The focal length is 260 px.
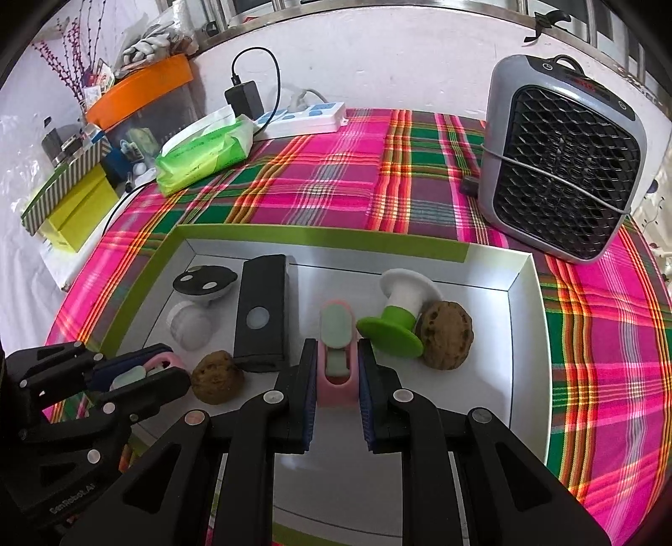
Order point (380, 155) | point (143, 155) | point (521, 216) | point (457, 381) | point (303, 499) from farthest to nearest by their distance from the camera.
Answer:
point (143, 155) → point (380, 155) → point (521, 216) → point (457, 381) → point (303, 499)

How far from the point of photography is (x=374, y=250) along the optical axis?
139mm

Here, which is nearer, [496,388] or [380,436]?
[380,436]

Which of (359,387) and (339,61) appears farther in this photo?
(339,61)

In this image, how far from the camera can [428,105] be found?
34.1 centimetres

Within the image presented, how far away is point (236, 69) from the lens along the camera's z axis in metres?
0.365

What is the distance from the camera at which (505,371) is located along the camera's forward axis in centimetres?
10.7

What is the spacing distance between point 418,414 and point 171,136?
621 mm

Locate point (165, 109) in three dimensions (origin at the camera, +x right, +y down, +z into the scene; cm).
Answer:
(-35.1, -35.8, 36.2)

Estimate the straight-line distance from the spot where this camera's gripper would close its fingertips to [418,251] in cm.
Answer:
6.8

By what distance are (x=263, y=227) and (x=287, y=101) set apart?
1.378 ft

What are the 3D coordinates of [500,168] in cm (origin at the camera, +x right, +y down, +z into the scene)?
(10.2, -6.9, 12.3)

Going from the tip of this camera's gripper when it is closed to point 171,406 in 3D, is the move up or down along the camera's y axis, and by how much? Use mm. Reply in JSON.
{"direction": "down", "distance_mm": 39}

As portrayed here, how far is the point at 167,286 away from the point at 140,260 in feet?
0.298

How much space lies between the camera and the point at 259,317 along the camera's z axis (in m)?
0.125

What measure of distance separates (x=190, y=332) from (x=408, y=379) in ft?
0.397

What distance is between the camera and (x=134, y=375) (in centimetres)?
10.0

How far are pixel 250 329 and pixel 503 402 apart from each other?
133 millimetres

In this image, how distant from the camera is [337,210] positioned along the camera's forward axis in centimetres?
19.9

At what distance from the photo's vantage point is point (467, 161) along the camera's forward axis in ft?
0.746

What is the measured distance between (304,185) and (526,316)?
0.204 metres

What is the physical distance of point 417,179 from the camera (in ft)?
0.700

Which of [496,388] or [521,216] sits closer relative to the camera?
[496,388]

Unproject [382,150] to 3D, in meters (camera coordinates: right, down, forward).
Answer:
(0.054, -0.146, 0.257)

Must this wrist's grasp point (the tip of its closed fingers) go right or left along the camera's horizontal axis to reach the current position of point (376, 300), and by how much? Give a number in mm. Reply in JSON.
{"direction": "right", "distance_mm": 23}

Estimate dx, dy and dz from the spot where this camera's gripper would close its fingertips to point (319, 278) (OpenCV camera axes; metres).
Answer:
(-0.010, -0.038, 0.030)

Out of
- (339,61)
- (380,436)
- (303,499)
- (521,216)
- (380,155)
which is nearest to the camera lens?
(380,436)
